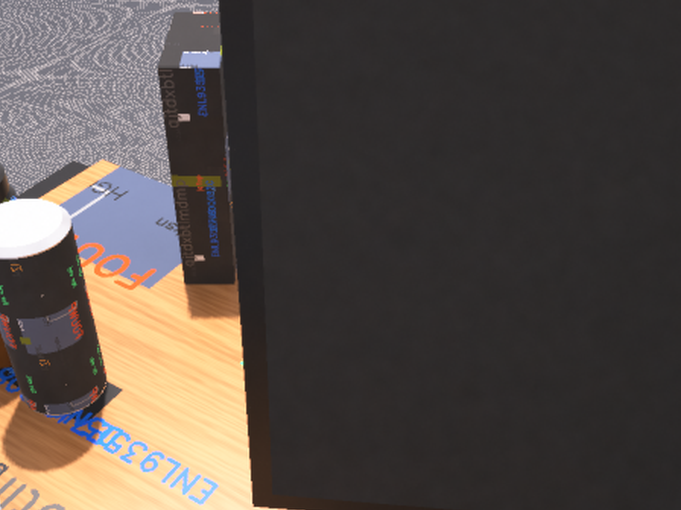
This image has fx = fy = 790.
In camera coordinates, the can located at (41, 304) has a depth of 43.6cm.
Of the box located at (198, 146) and the spot at pixel (649, 371), the one with the larger depth is the box located at (198, 146).
Measured from the camera, the spot at pixel (567, 421) is 29.4cm away.
